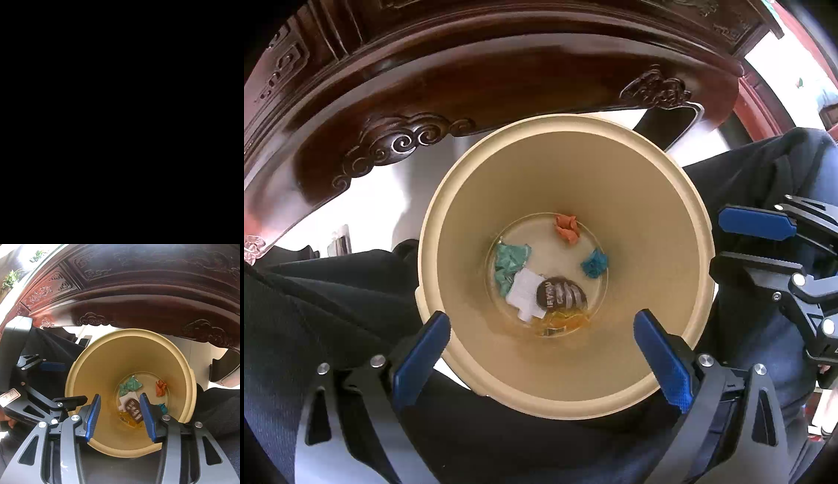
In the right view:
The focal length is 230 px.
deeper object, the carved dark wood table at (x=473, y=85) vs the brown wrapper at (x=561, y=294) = brown wrapper
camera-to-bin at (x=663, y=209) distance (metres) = 0.245
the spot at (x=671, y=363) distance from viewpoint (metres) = 0.066
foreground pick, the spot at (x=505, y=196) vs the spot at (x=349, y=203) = spot at (x=505, y=196)
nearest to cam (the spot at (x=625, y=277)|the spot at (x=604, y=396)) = spot at (x=604, y=396)
